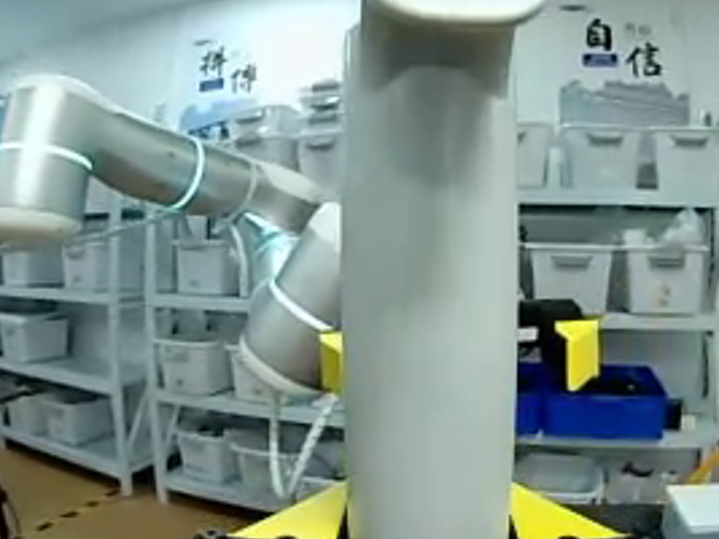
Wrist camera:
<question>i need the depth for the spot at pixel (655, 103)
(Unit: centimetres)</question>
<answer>Its depth is about 218.5 centimetres.</answer>
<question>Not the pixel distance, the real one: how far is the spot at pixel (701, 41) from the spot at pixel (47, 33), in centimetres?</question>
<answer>It comes to 395.6 centimetres.</answer>
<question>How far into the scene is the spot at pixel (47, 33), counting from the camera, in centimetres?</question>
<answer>Estimated at 327.1 centimetres.</answer>
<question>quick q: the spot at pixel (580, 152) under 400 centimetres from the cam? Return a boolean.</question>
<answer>true</answer>
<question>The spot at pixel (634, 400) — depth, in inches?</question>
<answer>65.3 inches, roughly.</answer>
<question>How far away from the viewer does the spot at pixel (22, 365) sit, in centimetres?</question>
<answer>About 273.0 centimetres.</answer>
